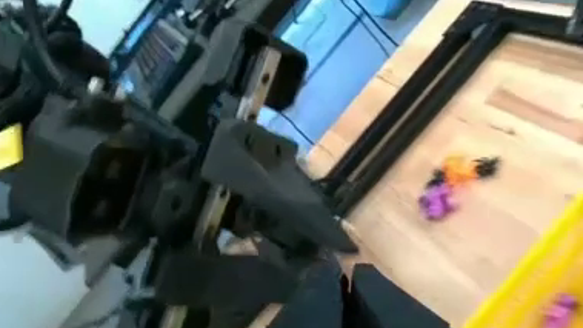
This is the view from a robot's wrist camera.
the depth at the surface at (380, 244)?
56.5 cm
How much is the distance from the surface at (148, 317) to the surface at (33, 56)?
14.2 cm
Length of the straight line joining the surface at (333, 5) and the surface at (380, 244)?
290.6 cm
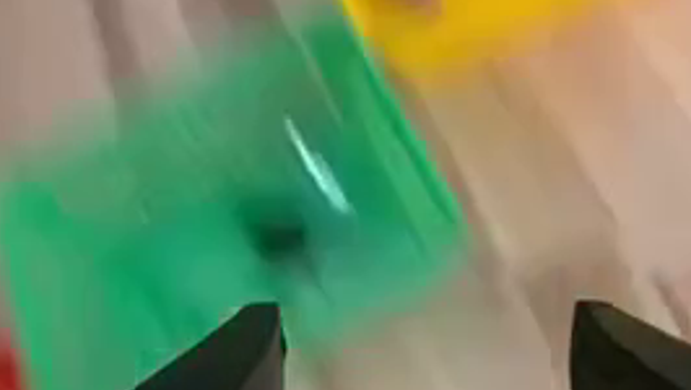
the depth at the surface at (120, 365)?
32.6 cm
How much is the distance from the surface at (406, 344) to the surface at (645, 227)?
10.1 cm
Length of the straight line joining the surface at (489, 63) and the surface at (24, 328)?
21.4 cm
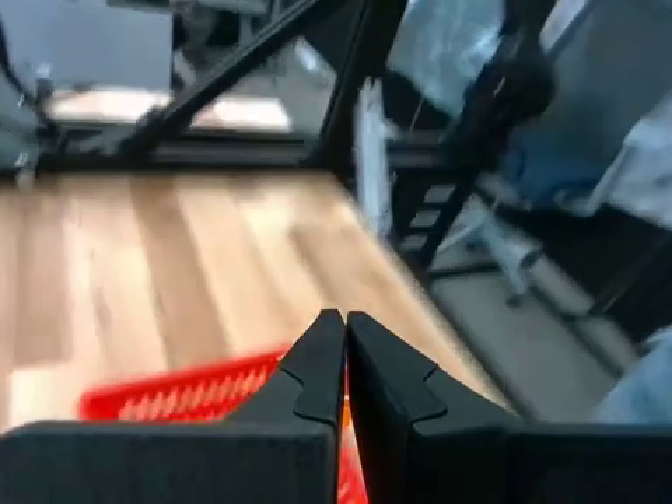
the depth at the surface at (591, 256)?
194.4 cm
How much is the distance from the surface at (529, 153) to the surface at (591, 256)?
53.8 cm
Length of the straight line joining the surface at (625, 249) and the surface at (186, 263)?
193.7 cm
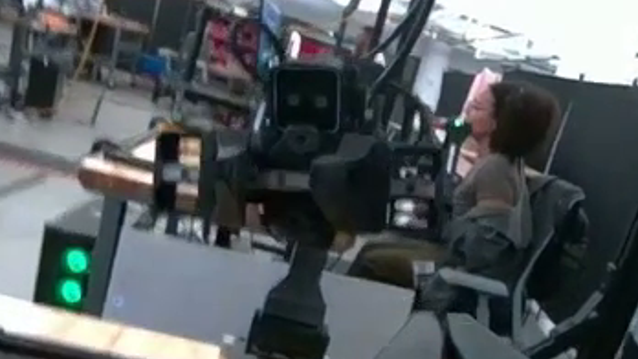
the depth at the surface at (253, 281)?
162.5 cm
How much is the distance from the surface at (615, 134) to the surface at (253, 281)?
266.3 cm
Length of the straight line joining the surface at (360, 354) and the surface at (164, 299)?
57.5 cm
